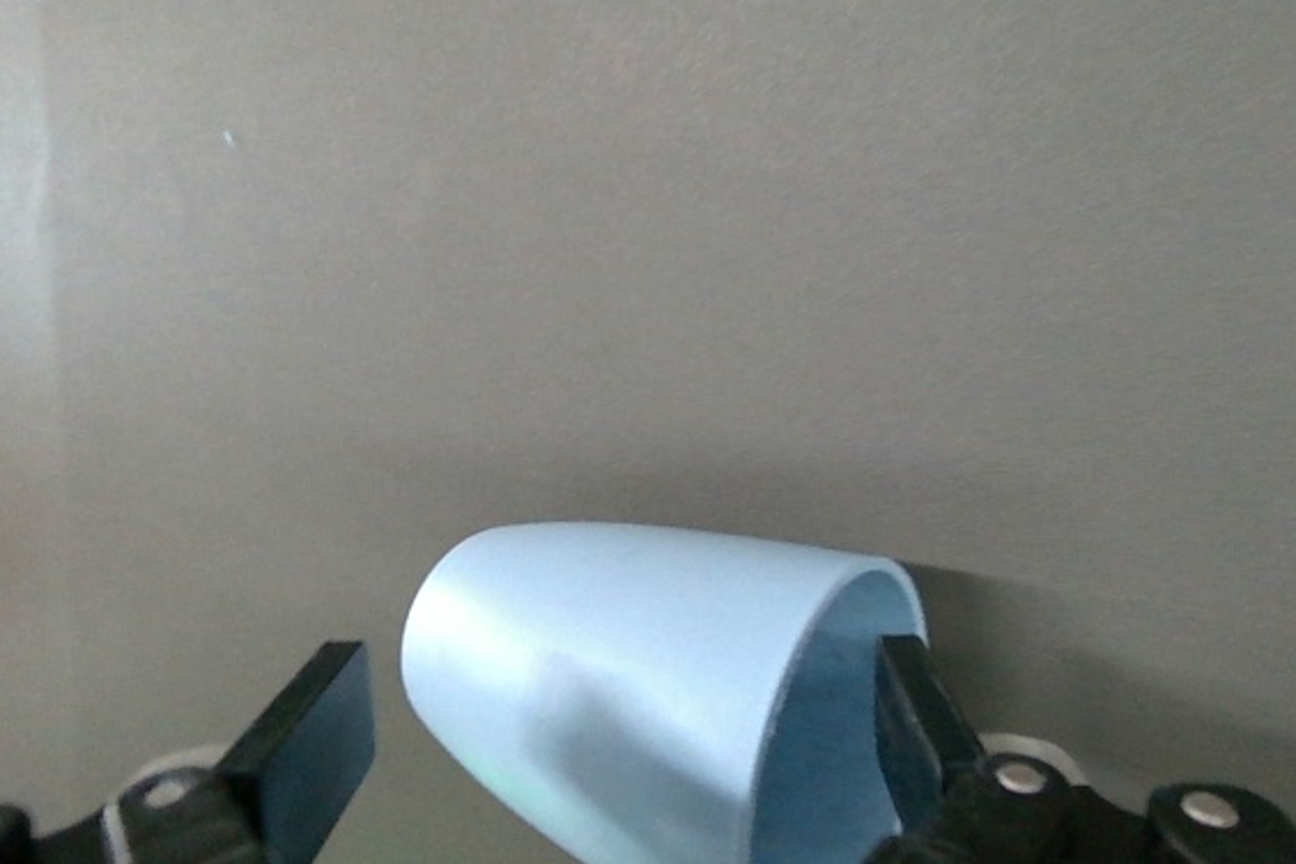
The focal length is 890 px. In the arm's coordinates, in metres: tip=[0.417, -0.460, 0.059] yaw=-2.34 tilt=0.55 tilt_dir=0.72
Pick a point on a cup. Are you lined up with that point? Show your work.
Cup: pixel (658, 690)
Where the gripper would land: (626, 698)
Offset right in the picture ≈ 0.017 m
Offset up in the picture ≈ 0.011 m
Picture right, in the arm's axes = (cos(yaw), sin(yaw)) = (cos(-2.34), sin(-2.34)) = (-0.696, -0.718)
Picture up, in the arm's axes = (-sin(yaw), cos(yaw)) = (0.718, -0.696)
Move = offset right × picture right + offset up × picture up = 0.017 × (-0.696, -0.718) + 0.011 × (0.718, -0.696) = (-0.004, -0.020) m
New position = tip + move = (0.417, -0.460) + (-0.004, -0.020) = (0.413, -0.480) m
Distance to move = √((-0.004)² + (-0.020)²) = 0.02040 m
Lined up (within 0.02 m)? 0.02040 ≥ 0.02, so no
